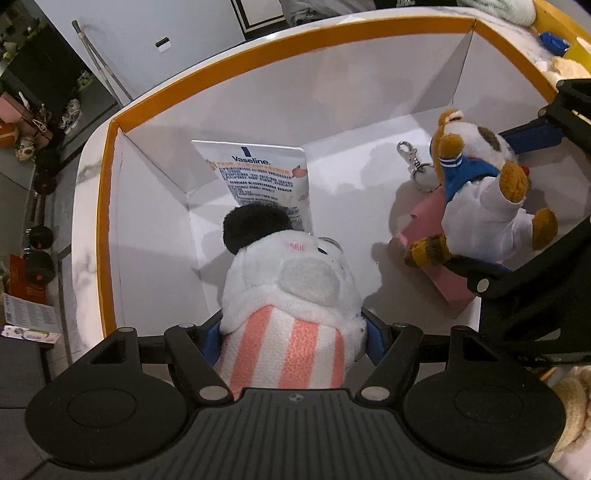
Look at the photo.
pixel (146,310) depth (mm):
124
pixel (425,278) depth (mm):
175
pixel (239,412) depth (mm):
54
